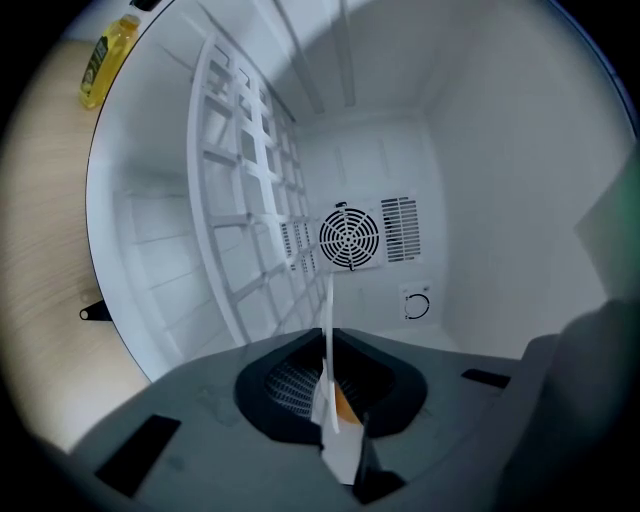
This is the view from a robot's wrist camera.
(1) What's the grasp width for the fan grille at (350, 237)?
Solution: 79 millimeters
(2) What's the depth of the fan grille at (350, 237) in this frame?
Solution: 195 millimeters
